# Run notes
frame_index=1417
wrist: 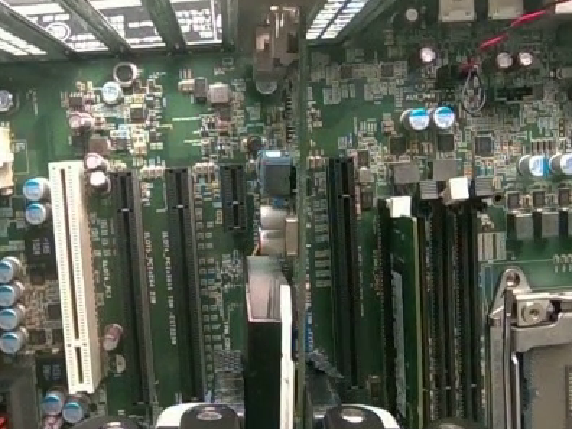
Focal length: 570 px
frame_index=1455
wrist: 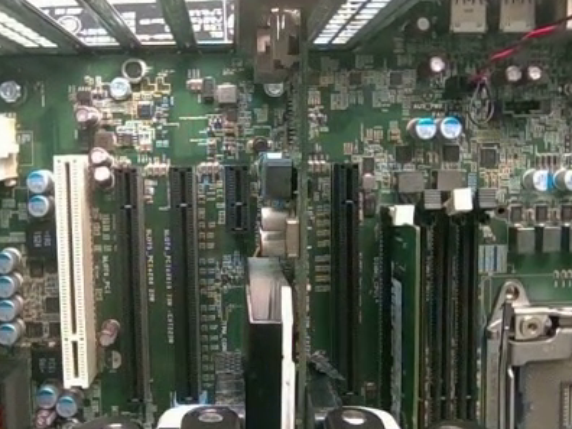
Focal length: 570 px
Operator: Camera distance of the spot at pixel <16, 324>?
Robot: ~0.211 metres
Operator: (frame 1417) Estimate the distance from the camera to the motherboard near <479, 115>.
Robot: ~0.224 metres
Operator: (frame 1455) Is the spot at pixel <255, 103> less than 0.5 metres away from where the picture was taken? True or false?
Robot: True
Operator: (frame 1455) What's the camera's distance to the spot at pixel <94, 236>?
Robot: ~0.214 metres
